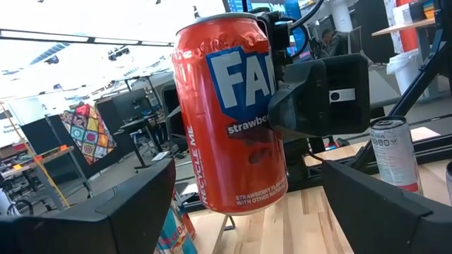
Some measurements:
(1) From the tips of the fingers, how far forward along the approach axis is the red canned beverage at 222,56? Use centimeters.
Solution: 3.4
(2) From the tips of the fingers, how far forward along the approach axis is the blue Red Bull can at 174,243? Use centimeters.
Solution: 17.8
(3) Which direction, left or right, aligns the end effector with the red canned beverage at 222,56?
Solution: left
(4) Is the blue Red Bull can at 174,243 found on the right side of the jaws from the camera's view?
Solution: No.
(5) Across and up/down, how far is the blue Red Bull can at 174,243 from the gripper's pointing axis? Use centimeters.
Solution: left 9.5, then down 23.5
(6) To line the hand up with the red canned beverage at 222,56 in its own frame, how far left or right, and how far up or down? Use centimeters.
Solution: left 1.3, then up 5.0
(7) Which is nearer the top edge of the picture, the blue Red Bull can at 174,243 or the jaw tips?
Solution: The jaw tips.
